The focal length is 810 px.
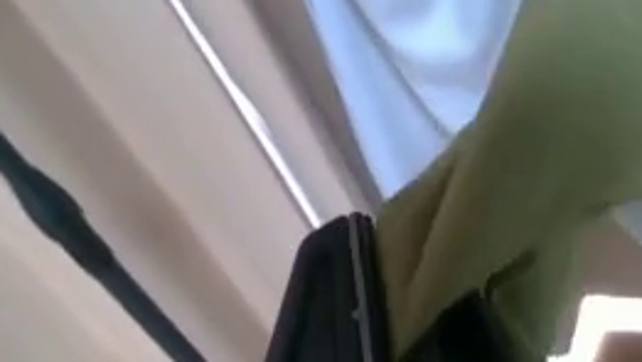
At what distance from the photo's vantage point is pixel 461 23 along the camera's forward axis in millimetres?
709

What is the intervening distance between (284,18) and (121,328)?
1.369 ft

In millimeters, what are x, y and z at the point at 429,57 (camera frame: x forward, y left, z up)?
(744, -95, 109)

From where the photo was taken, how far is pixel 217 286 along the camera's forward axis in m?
1.013

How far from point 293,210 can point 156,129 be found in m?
0.175

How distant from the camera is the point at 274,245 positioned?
0.955m

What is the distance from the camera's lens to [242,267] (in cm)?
99.5

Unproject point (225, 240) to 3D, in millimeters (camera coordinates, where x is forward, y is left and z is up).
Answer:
(961, 116, -70)

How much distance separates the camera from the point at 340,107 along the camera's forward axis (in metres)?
0.861

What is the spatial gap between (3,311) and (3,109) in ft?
0.834

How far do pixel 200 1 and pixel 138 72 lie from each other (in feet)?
0.345

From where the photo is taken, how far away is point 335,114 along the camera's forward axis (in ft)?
2.830

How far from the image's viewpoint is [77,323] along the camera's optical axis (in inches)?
37.87

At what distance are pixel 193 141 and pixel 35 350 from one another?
32.1cm

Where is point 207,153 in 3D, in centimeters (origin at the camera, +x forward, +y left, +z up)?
(85.6, 12.0, 2.8)

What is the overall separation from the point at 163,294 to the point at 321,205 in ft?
0.705

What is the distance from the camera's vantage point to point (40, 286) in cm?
90.9

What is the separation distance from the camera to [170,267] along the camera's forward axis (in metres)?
0.947
